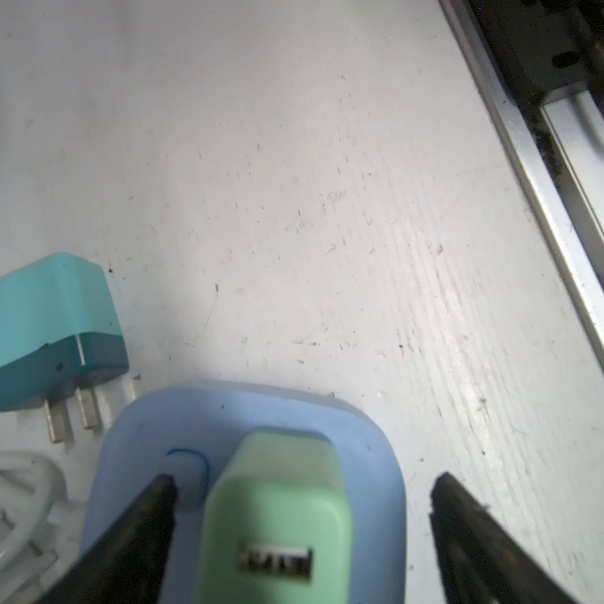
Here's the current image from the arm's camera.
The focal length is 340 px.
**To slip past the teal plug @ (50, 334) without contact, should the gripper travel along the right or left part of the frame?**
right

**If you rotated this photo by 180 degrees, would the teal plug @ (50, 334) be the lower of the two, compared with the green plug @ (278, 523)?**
yes

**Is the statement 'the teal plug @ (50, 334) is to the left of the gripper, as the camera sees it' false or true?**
true

